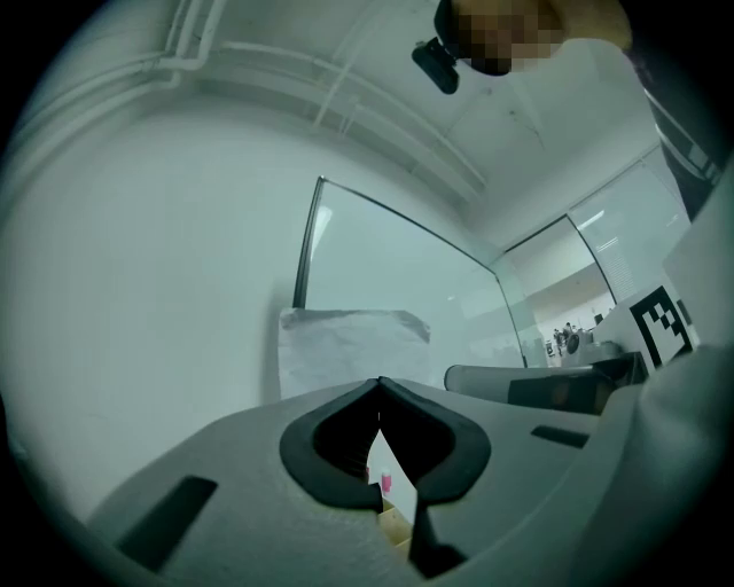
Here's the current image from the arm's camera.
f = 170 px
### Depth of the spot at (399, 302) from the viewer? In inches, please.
16.3 in from the camera.

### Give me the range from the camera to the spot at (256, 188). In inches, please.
Depth: 27.2 in.

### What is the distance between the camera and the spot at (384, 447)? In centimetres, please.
24.8 cm, roughly.

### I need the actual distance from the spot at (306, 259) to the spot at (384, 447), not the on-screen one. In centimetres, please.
Around 38.4 cm.

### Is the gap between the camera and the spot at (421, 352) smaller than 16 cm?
No

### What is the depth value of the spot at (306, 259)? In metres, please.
It's roughly 0.328 m from the lens.

